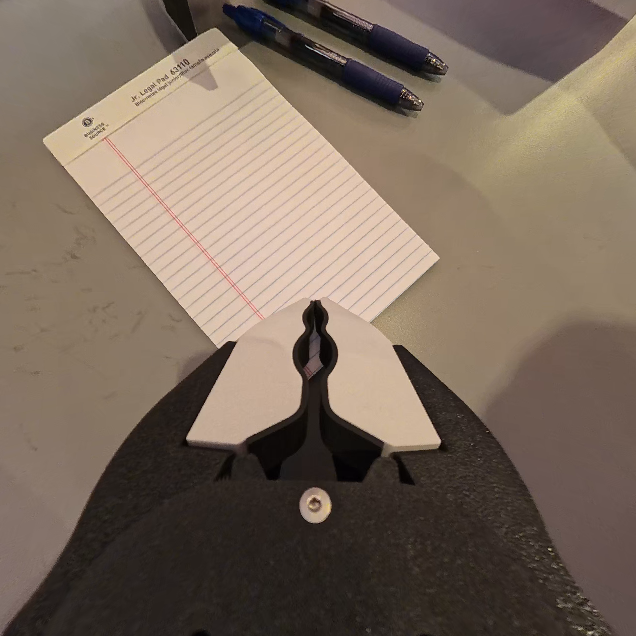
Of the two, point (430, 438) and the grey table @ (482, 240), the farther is the grey table @ (482, 240).
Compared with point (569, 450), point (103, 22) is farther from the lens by 2.8 cm.
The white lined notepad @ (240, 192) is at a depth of 15.8 cm.
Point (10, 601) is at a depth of 12.3 cm.
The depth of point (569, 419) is 14.7 cm.
